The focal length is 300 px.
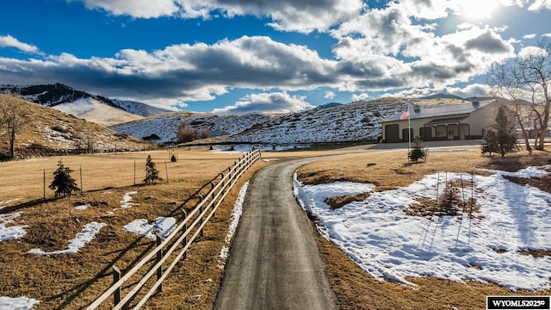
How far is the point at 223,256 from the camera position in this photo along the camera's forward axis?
10.8m

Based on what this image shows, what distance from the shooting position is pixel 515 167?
20422mm

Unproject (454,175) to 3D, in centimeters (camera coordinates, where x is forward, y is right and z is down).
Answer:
(1958, 1185, 134)

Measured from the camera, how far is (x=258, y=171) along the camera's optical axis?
27859 mm

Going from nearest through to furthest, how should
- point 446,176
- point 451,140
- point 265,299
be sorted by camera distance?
point 265,299, point 446,176, point 451,140

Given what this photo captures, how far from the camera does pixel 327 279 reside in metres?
9.19

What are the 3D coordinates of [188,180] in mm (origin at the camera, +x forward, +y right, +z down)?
(21281, -6239, 1831)

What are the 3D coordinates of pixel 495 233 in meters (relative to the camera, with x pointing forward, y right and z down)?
(12.74, 9.50, 3.40)

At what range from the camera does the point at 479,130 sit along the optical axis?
5644 cm

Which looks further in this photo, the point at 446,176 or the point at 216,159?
the point at 216,159

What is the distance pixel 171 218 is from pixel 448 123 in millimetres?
58719

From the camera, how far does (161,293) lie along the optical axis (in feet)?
27.4

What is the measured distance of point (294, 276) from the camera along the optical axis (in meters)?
9.26

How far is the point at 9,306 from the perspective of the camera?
7566 mm

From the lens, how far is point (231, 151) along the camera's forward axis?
63.3 meters

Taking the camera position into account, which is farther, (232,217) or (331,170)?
(331,170)

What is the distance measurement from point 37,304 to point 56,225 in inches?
192

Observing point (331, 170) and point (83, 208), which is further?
point (331, 170)

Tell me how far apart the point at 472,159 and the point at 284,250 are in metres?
21.2

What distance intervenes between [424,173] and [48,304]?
20.9 m

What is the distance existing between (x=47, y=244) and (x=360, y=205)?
1386 centimetres

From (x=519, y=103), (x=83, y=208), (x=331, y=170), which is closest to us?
(x=83, y=208)

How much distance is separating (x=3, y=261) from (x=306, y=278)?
978 centimetres
